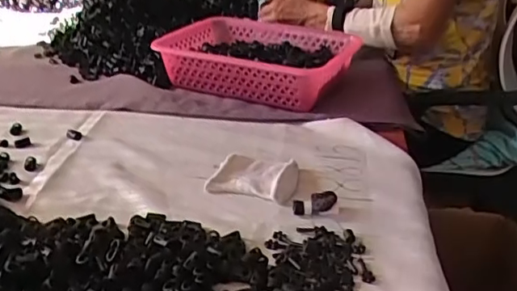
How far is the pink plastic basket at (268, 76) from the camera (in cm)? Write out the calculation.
Edge pixels: (150, 44), (339, 73)
Physical size: about 28.1 cm
Size in pixels = sqrt((339 - 150)^2 + (73 - 44)^2) = 191 px
Focal length: about 530 px
Depth = focal length * physical size / size in pixels = 530 * 28.1 / 191 = 78.0 cm
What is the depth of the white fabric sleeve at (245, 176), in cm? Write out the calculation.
Edge pixels: (210, 177), (295, 190)
Physical size: about 9.9 cm
Size in pixels = sqrt((295 - 210)^2 + (190 - 177)^2) = 86 px
Depth = focal length * physical size / size in pixels = 530 * 9.9 / 86 = 61.0 cm
